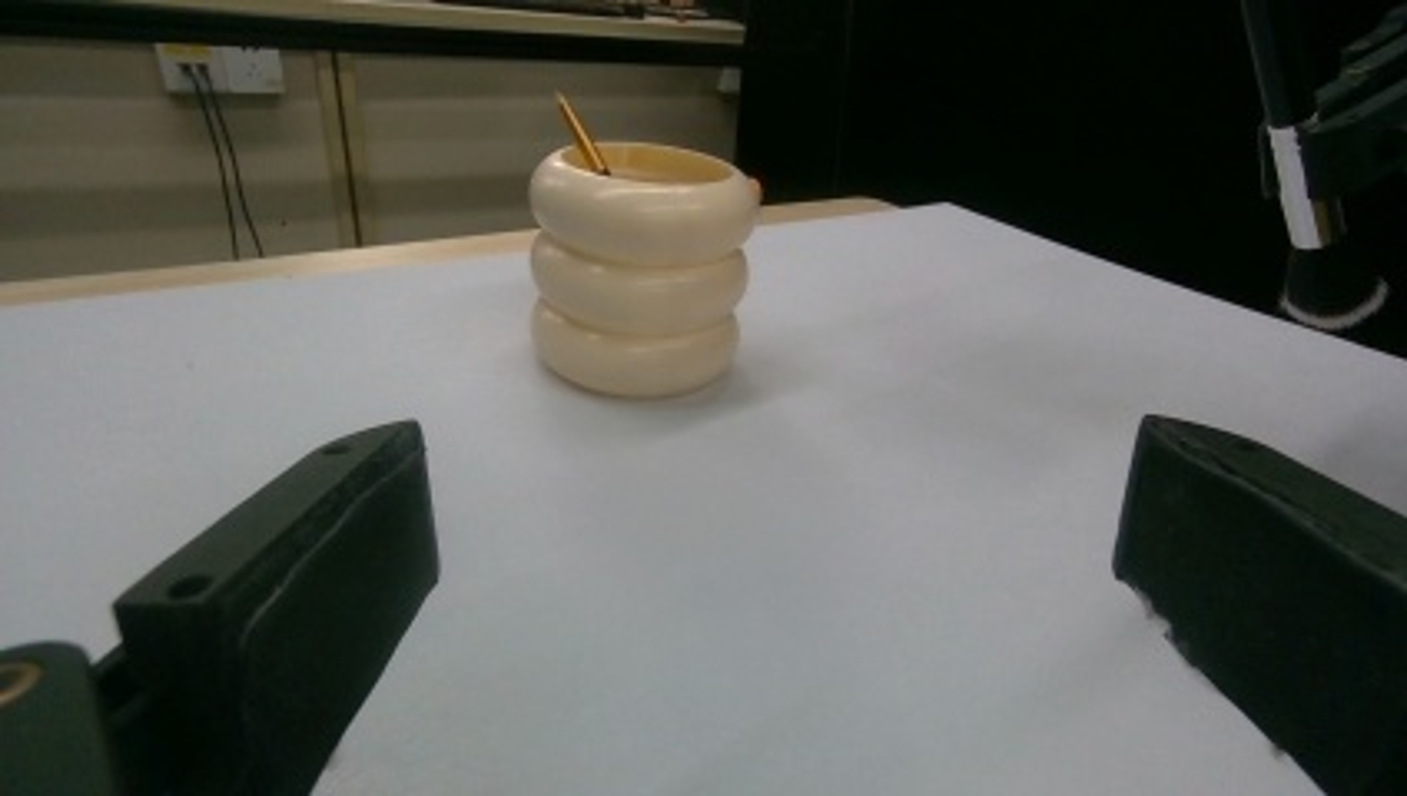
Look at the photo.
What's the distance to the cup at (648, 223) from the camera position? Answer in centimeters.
The range from the camera to the cup at (648, 223) is 29 centimeters.
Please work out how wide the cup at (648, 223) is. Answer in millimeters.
The cup at (648, 223) is approximately 95 millimeters in width.
